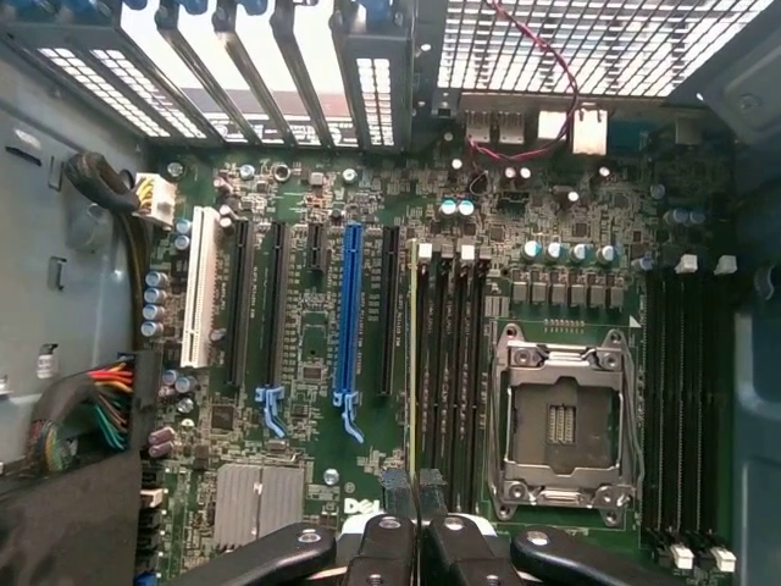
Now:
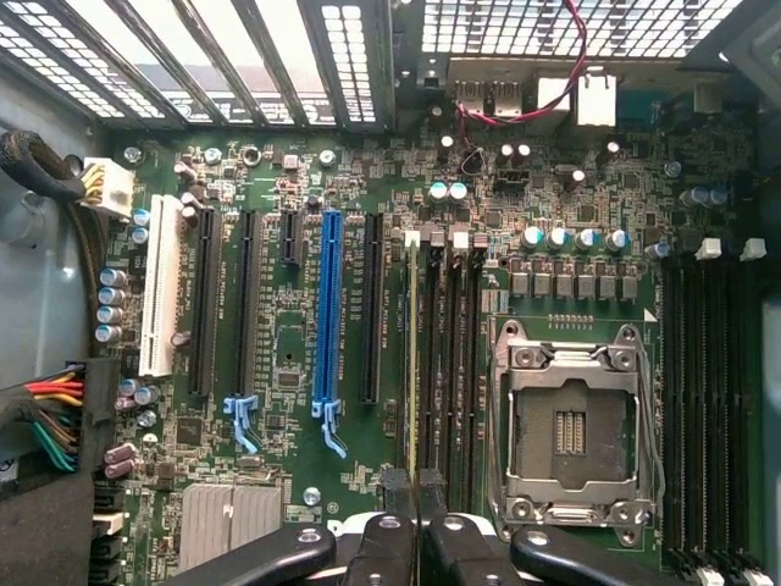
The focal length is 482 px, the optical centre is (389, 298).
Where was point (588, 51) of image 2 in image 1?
[583, 90]
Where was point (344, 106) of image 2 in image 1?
[368, 133]
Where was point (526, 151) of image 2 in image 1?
[527, 174]
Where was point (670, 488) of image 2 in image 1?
[649, 475]
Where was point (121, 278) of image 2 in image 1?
[164, 280]
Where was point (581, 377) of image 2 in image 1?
[572, 376]
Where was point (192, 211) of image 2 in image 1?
[229, 222]
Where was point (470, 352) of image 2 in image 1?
[474, 351]
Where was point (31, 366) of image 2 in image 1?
[89, 357]
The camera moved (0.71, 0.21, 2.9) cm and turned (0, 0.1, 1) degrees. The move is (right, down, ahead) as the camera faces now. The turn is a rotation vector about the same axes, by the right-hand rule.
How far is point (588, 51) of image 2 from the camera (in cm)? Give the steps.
Same point in image 1: (583, 90)
Lens distortion: small
Without the rotation = (583, 90) rotated by (0, -0.1, -1) degrees = (578, 87)
Disparity in y = 87 − 51 = 36 px
Pixels from centre = 87 − 298 = -211 px
Depth = (focal length × move down − pixels from centre × move ahead) ÷ disparity = (482 × 0.21 − (-211) × 2.9) ÷ 36 = (101.22 − (-611.9)) ÷ 36 = 713.12 ÷ 36 = 19.8 cm
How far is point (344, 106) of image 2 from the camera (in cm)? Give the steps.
Same point in image 1: (368, 133)
Lens distortion: small
Without the rotation = (368, 133) rotated by (0, -0.1, -1) degrees = (364, 133)
Disparity in y = 133 − 106 = 27 px
Pixels from centre = 133 − 298 = -165 px
Depth = (focal length × move down − pixels from centre × move ahead) ÷ disparity = (482 × 0.21 − (-165) × 2.9) ÷ 27 = (101.22 − (-478.5)) ÷ 27 = 579.72 ÷ 27 = 21.5 cm
